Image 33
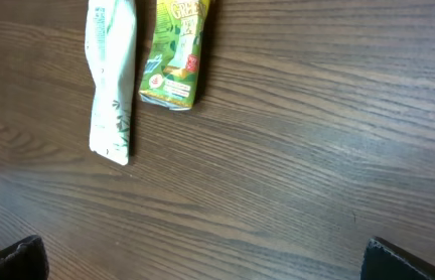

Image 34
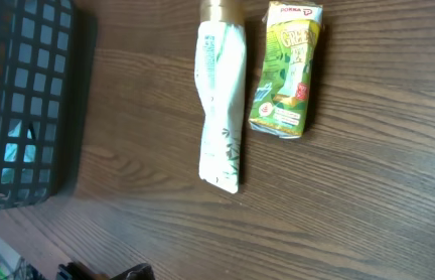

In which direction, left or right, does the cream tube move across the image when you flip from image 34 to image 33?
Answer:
Left
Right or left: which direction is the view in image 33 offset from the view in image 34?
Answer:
Right
